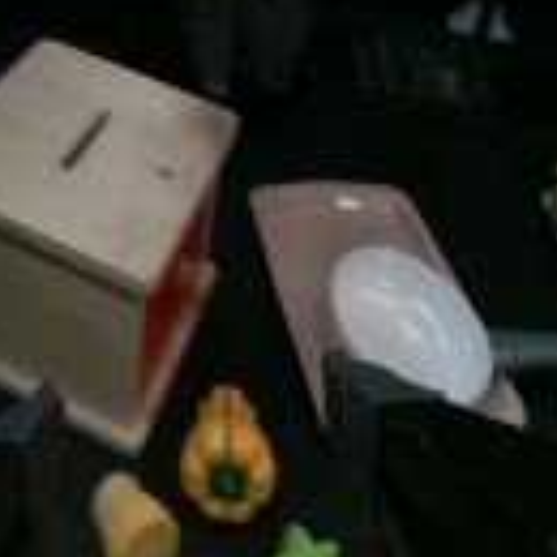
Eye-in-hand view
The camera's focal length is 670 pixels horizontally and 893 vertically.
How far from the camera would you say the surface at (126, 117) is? 0.414 m
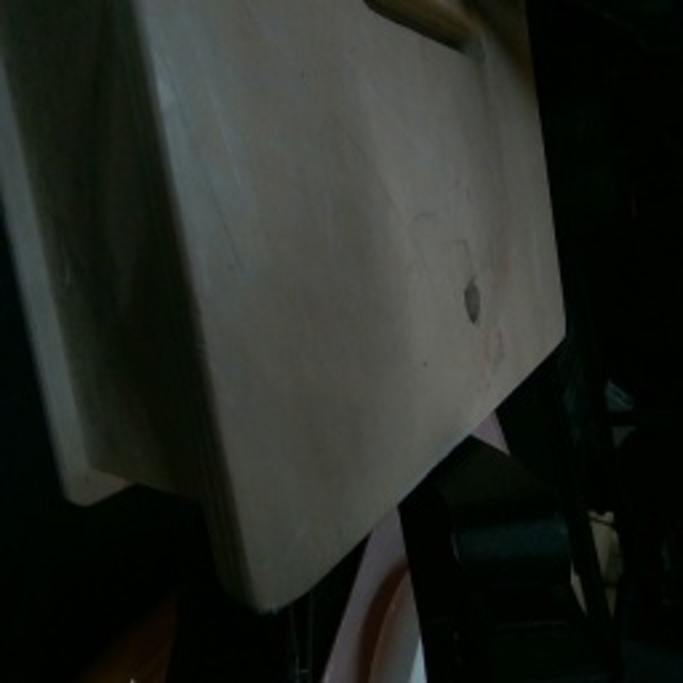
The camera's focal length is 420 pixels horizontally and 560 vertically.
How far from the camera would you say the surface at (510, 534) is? 0.071 m
